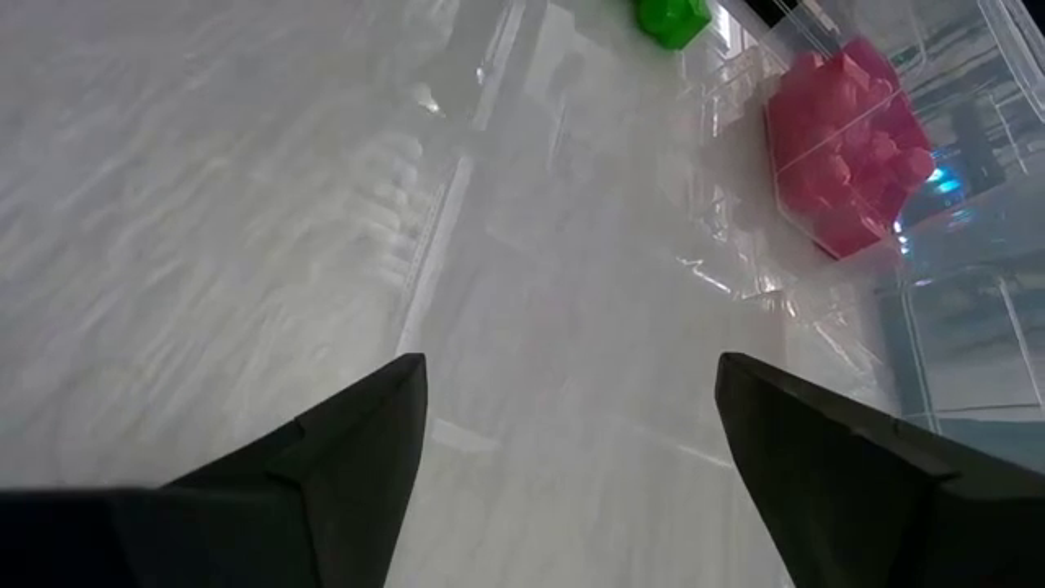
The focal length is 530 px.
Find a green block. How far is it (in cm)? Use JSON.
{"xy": [673, 25], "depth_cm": 35.7}
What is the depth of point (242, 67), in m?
0.19
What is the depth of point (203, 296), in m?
0.15
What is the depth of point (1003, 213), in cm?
38.4
